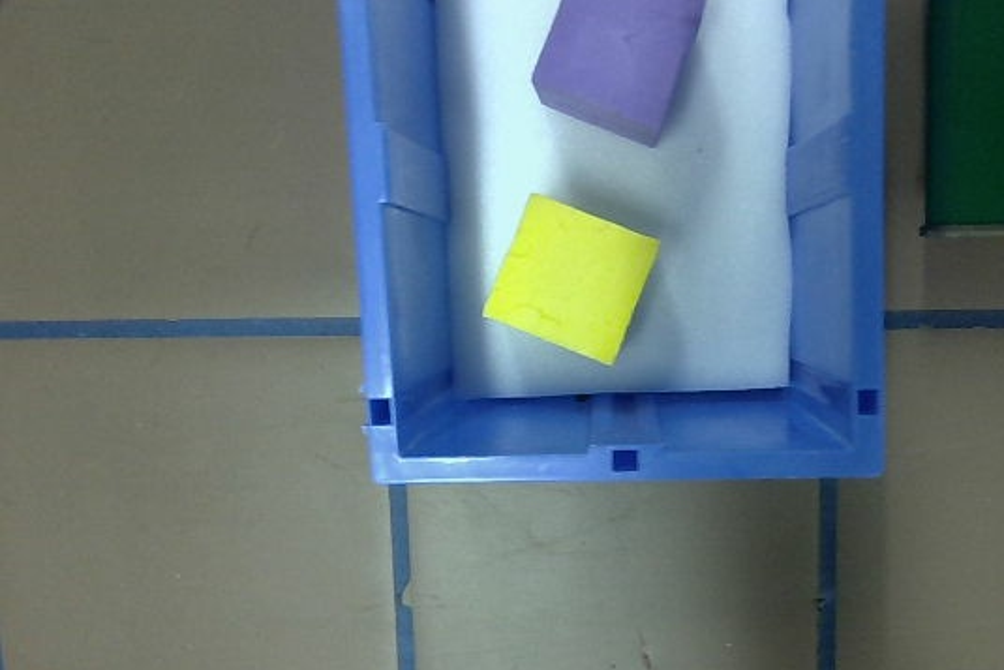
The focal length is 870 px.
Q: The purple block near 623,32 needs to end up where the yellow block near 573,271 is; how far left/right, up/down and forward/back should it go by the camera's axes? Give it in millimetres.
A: 21 mm to the left / 96 mm down / 14 mm forward
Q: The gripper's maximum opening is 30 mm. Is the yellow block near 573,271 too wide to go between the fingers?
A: yes
